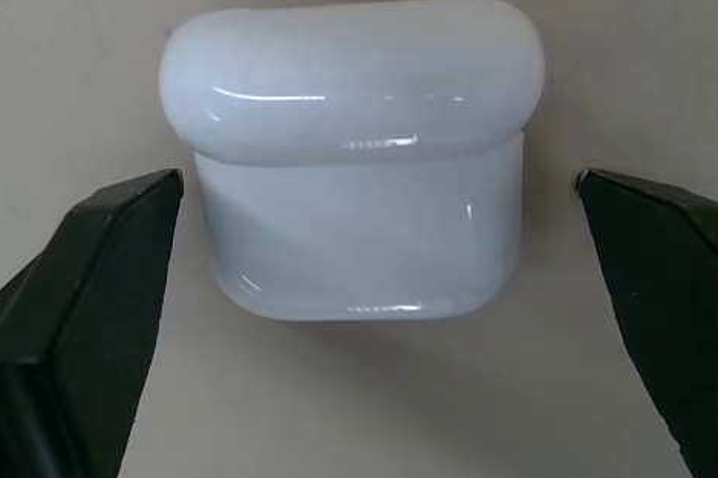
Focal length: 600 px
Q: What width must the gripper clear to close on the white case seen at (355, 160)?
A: Looks like 0.048 m.
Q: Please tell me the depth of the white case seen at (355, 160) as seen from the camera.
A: About 0.082 m from the camera.
